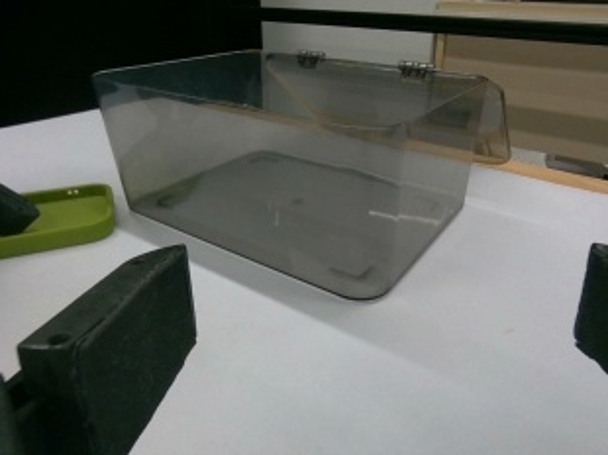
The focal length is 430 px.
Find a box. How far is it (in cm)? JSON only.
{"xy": [277, 197], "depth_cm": 22.9}
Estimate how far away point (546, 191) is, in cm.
36.8
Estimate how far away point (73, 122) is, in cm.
52.6
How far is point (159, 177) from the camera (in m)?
0.28
